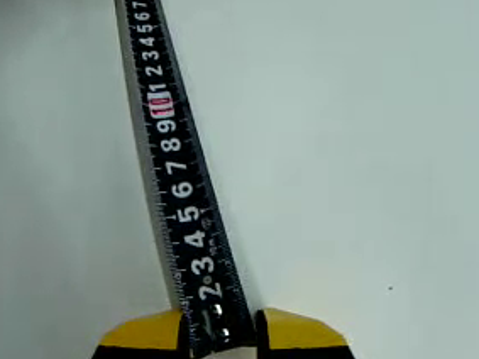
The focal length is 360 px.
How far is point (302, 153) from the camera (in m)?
0.155
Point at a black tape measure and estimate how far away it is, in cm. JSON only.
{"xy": [192, 237], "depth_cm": 12.3}
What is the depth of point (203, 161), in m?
0.143
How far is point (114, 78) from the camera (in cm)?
17.3
